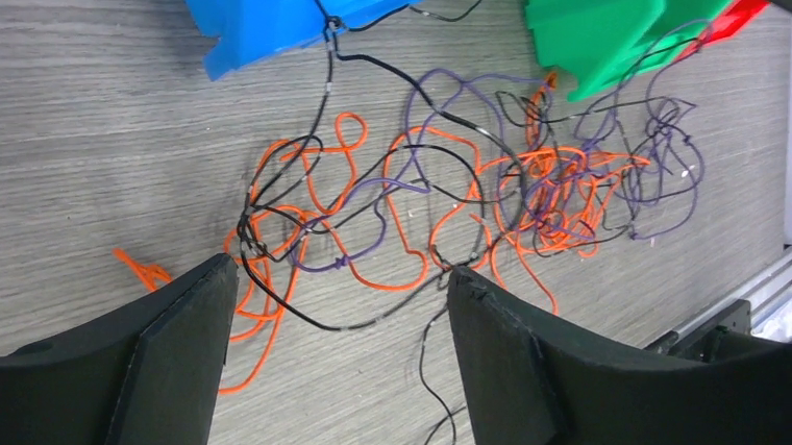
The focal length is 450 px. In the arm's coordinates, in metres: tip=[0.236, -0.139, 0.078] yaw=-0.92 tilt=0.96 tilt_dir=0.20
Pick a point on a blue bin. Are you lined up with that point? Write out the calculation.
Blue bin: pixel (250, 3)
Spot straight below the gripper: (274, 253)
Error right in the picture ~ -0.033 m
Error up in the picture ~ 0.078 m
Picture right, in the arm's axes = (cos(yaw), sin(yaw)) = (cos(-0.92), sin(-0.92)) = (0.606, -0.796)
Picture up, in the arm's axes = (-sin(yaw), cos(yaw)) = (0.796, 0.606)
Move = error right * picture right + error up * picture up = -0.033 * (0.606, -0.796) + 0.078 * (0.796, 0.606) = (0.042, 0.074) m
Target = tip + move = (0.236, -0.139) + (0.042, 0.074) = (0.278, -0.065) m
Length of the move = sqrt(0.042**2 + 0.074**2) = 0.085 m
Lined up (within 0.02 m)? 0.085 >= 0.02, so no
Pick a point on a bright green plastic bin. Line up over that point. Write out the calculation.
Bright green plastic bin: pixel (602, 8)
Spot straight below the gripper: (274, 253)
Error right in the picture ~ 0.177 m
Error up in the picture ~ 0.129 m
Picture right, in the arm's axes = (cos(yaw), sin(yaw)) = (cos(-0.92), sin(-0.92)) = (0.606, -0.796)
Picture up, in the arm's axes = (-sin(yaw), cos(yaw)) = (0.796, 0.606)
Move = error right * picture right + error up * picture up = 0.177 * (0.606, -0.796) + 0.129 * (0.796, 0.606) = (0.210, -0.063) m
Target = tip + move = (0.236, -0.139) + (0.210, -0.063) = (0.446, -0.202) m
Length of the move = sqrt(0.210**2 + (-0.063)**2) = 0.219 m
Lined up to begin with (within 0.02 m)? 0.219 >= 0.02, so no
